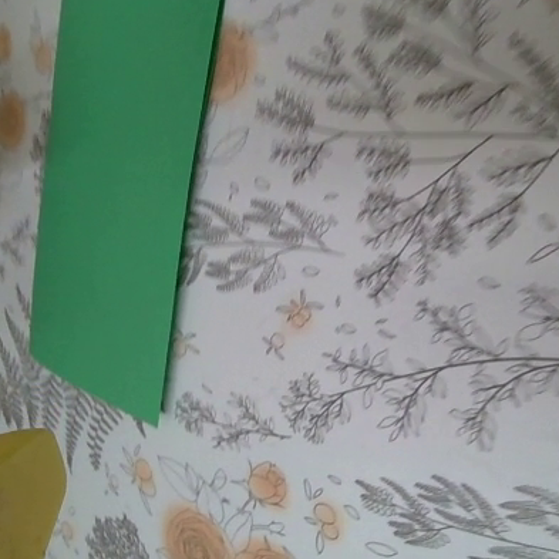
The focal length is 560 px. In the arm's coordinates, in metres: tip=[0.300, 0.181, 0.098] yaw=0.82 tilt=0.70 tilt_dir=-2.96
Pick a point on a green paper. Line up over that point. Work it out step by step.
Green paper: at (141, 13)
Where the gripper would land: (477, 345)
Offset right in the picture ≈ -0.135 m
Offset up in the picture ≈ 0.124 m
Picture right, in the arm's axes = (cos(yaw), sin(yaw)) = (cos(0.82), sin(0.82)) = (0.682, 0.731)
Picture up, in the arm's axes = (-sin(yaw), cos(yaw)) = (-0.731, 0.682)
Move = offset right · picture right + offset up · picture up = -0.135 · (0.682, 0.731) + 0.124 · (-0.731, 0.682) = (-0.183, -0.014) m
New position = tip + move = (0.300, 0.181) + (-0.183, -0.014) = (0.117, 0.167) m
Length of the move = √((-0.183)² + (-0.014)²) = 0.184 m
Lined up before the move (within 0.02 m)? 0.184 ≥ 0.02, so no
